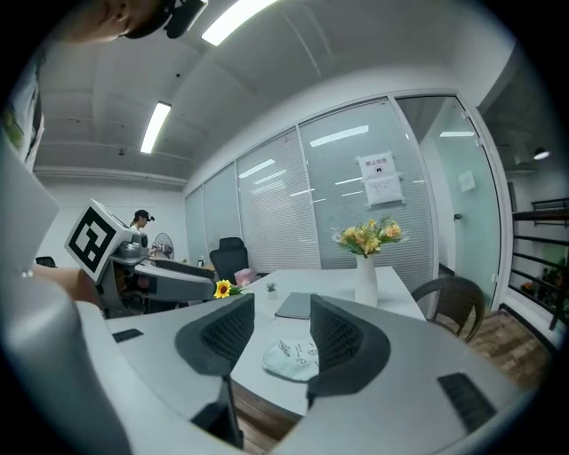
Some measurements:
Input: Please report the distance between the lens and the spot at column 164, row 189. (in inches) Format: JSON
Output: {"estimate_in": 100.6}
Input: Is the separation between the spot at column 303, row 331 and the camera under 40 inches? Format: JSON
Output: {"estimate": true}
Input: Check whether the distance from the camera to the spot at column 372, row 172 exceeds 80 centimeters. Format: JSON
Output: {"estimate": true}
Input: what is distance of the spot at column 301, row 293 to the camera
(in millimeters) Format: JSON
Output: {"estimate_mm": 672}
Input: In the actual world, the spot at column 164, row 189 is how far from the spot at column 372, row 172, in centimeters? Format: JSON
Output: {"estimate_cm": 394.3}
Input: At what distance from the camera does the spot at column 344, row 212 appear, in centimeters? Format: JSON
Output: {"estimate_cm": 116.8}
